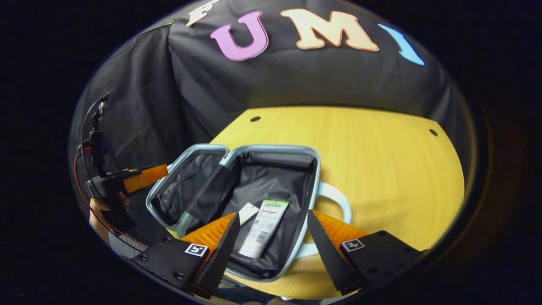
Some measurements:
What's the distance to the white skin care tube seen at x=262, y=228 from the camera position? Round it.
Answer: Somewhere near 9 in.
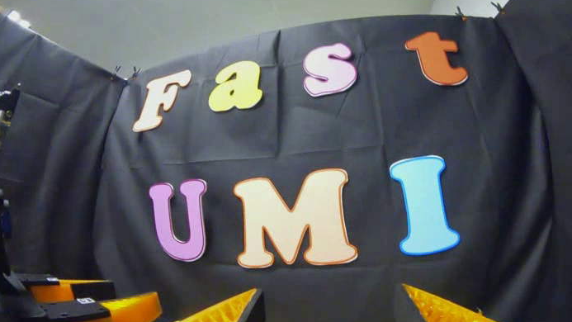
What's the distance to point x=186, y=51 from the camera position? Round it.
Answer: Somewhere near 96 in.
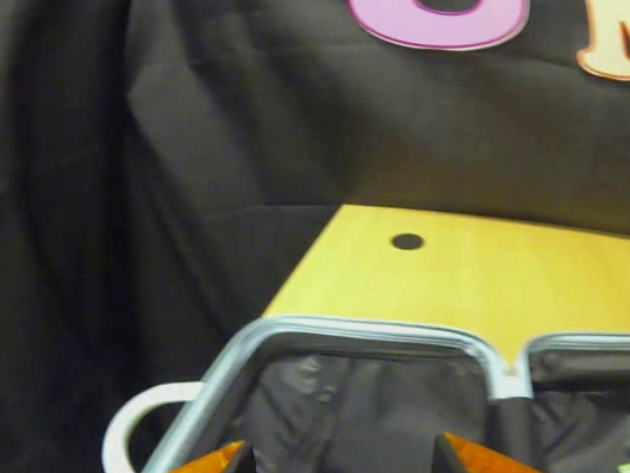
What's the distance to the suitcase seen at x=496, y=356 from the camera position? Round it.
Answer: Somewhere near 10 in.
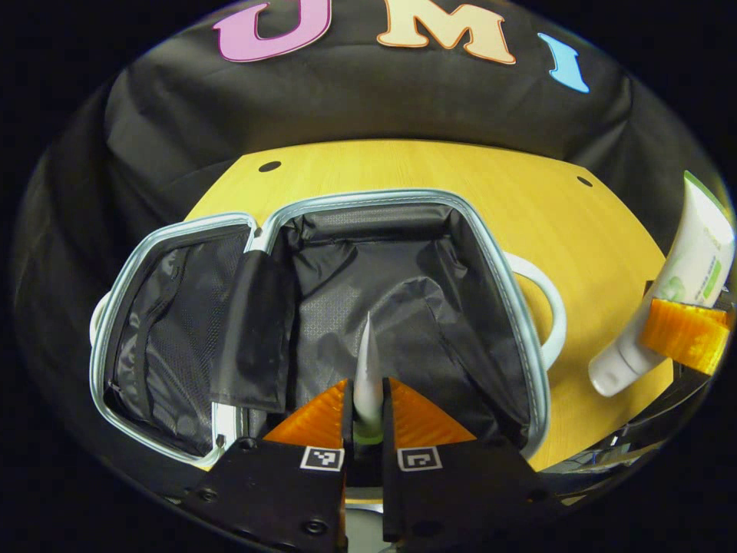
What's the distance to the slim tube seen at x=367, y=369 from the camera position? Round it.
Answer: Somewhere near 5 in.
